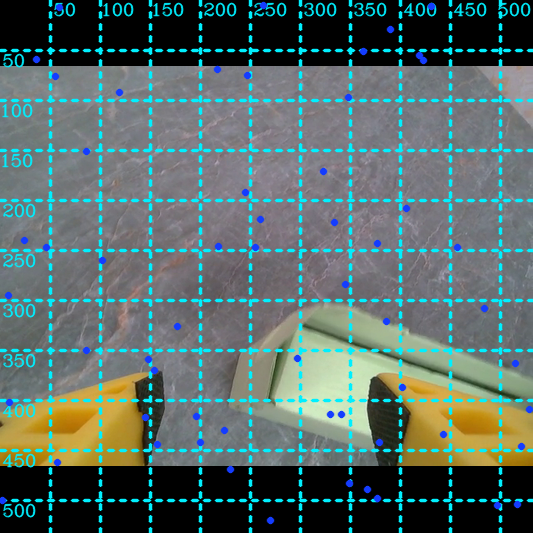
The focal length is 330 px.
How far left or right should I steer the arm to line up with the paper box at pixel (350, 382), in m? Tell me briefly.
It's 0.041 m to the right.
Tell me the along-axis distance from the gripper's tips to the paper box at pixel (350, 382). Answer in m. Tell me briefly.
The paper box at pixel (350, 382): 0.050 m.
